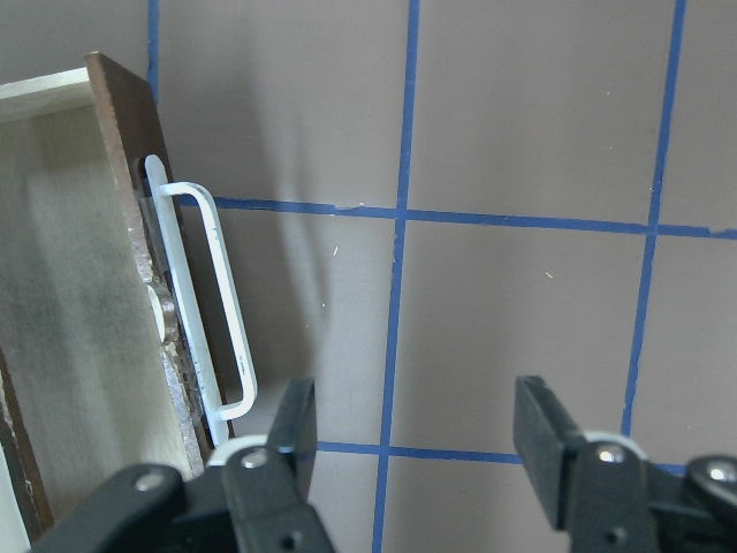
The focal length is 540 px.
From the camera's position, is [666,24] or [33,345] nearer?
[33,345]

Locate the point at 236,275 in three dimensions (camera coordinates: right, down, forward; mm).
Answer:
(-135, 1, 515)

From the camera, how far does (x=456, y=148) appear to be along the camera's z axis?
496 millimetres

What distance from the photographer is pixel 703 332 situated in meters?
0.516

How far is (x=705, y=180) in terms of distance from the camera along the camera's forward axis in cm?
49.7

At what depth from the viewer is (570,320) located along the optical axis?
51.6cm

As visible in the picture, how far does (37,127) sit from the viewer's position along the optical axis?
0.401 m

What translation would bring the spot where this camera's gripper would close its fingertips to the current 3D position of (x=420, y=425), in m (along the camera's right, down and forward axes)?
(0.031, 0.111, 0.373)

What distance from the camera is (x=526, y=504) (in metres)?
0.541

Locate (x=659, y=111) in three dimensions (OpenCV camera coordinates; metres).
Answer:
(0.256, -0.149, 0.489)

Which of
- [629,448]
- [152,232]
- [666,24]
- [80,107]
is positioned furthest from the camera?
[666,24]

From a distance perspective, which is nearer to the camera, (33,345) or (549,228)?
(33,345)

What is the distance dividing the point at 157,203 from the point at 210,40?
217mm

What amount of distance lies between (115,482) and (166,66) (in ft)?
1.549

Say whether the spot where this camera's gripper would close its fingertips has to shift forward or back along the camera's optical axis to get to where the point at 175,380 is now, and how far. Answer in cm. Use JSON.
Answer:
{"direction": "forward", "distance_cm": 17.9}

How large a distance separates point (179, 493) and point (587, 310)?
477 mm

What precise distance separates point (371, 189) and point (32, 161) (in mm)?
272

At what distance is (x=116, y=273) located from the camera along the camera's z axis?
40.7cm

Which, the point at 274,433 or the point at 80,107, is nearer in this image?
the point at 274,433

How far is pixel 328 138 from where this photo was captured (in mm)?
496

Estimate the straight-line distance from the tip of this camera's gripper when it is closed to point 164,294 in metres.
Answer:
0.243

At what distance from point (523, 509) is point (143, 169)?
469 mm

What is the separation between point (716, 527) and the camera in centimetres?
9.5

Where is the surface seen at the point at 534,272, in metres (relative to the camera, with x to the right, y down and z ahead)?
(0.149, -0.002, 0.510)

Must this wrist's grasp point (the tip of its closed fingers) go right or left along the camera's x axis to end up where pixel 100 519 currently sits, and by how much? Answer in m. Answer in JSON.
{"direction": "left", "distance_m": 0.059}

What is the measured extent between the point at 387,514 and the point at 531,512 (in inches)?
5.71

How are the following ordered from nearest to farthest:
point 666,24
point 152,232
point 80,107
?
1. point 152,232
2. point 80,107
3. point 666,24
